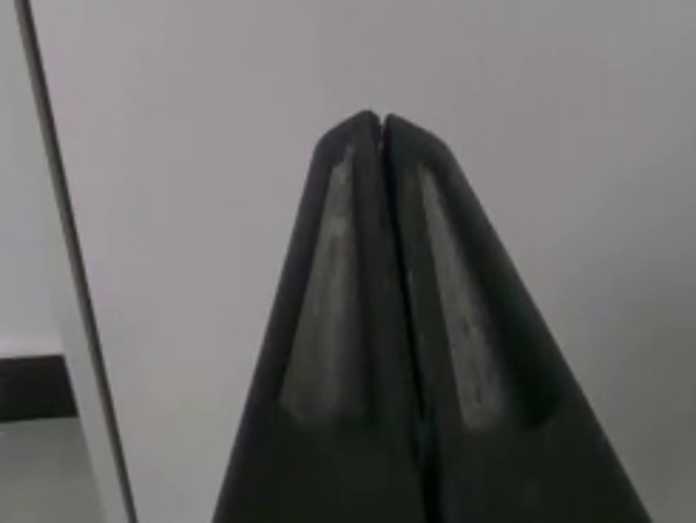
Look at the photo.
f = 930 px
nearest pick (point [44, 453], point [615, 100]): Point [615, 100].
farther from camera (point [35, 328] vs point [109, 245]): Point [35, 328].
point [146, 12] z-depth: 255 millimeters.
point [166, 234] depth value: 317 millimeters.
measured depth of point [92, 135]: 284 millimeters.
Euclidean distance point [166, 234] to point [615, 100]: 155 millimeters.
